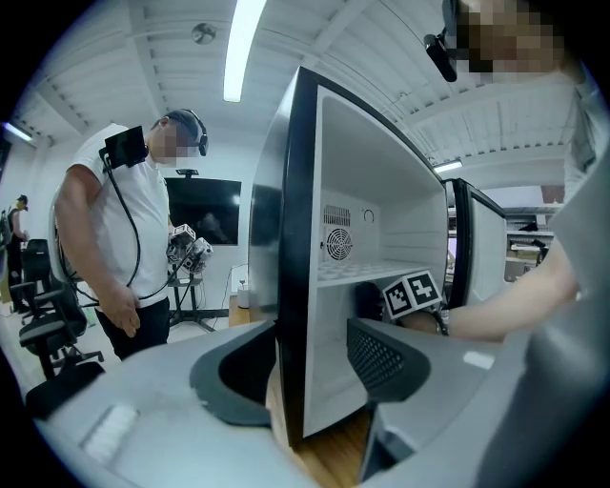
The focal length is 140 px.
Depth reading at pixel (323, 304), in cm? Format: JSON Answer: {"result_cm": 36.2}
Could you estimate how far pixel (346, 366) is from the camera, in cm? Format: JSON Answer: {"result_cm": 24.6}
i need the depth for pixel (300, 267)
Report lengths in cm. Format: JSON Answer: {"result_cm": 9.6}
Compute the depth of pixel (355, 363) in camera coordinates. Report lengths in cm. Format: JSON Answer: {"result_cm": 8.2}
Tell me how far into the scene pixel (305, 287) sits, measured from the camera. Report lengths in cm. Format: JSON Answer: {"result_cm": 9.8}
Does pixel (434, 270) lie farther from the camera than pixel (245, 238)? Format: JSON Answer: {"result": false}
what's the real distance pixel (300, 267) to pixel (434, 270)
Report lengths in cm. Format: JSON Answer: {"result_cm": 37.7}
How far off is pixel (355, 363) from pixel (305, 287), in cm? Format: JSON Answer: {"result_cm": 6.5}
